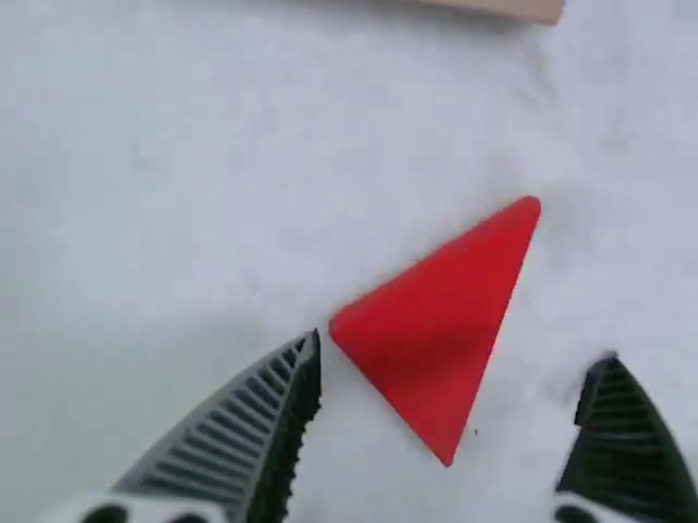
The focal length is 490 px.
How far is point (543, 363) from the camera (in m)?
0.171
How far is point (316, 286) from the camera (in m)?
0.148
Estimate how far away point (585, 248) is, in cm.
15.2
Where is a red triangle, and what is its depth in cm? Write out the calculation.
Pixel: (408, 360)
Endpoints: (375, 291), (497, 333)
Span in the image = sqrt((497 - 375)**2 + (333 - 291)**2) = 129 px
Actual span ~ 4.1 cm
Depth = focal length * actual span / span in the image = 490 * 4.1 / 129 = 15.6 cm
